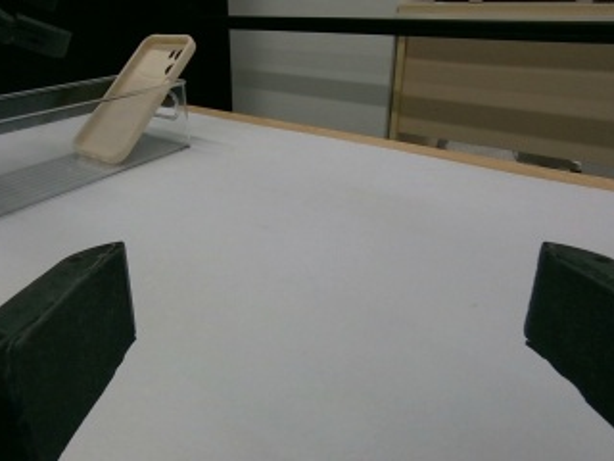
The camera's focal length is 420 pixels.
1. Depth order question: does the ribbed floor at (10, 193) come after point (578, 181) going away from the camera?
nope
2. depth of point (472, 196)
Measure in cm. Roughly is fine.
around 36 centimeters
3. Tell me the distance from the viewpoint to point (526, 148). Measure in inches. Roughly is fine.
around 54 inches
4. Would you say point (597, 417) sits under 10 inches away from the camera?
yep
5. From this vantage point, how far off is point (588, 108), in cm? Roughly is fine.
around 123 centimeters
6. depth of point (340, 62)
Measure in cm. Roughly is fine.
around 154 centimeters
